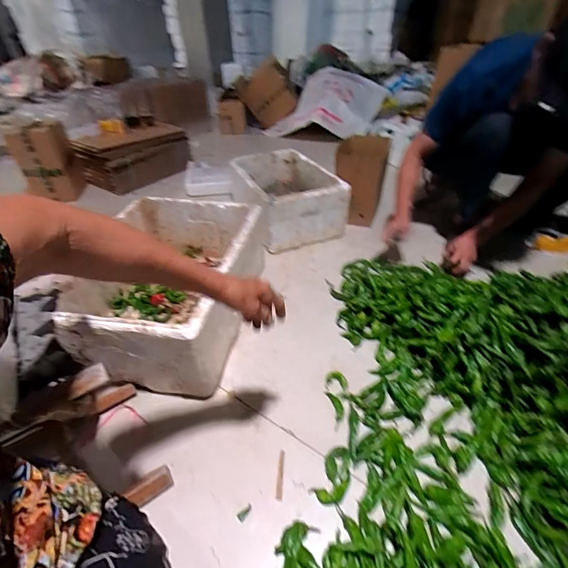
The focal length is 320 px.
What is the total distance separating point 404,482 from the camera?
1.993 feet

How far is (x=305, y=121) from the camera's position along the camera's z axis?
6.810ft

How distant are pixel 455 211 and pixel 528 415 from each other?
782 mm

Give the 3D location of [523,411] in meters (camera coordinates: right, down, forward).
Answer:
(0.505, 0.268, 0.671)

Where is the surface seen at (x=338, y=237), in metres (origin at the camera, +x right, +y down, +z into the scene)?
(0.227, -0.195, 1.326)

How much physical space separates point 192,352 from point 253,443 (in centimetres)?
24.9

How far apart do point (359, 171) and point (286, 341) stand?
2.474ft

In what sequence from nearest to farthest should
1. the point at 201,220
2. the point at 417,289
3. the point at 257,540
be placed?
the point at 257,540 → the point at 417,289 → the point at 201,220

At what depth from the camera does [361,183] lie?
4.179 feet

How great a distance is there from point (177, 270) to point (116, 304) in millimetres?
669

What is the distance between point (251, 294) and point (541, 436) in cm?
63.3

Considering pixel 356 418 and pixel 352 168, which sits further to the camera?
pixel 352 168

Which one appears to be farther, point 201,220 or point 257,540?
point 201,220

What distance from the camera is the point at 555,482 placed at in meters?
0.572

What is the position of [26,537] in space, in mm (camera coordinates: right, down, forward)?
(-221, 218, 273)

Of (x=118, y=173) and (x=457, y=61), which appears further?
(x=118, y=173)

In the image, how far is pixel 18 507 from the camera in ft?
0.941

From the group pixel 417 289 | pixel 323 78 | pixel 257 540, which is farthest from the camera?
pixel 323 78

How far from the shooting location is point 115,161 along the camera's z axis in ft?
5.164

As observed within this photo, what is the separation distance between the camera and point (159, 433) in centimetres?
71.6

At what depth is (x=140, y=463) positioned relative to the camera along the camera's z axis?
0.662 metres

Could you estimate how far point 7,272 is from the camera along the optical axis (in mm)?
254

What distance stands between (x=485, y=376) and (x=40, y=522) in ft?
2.566
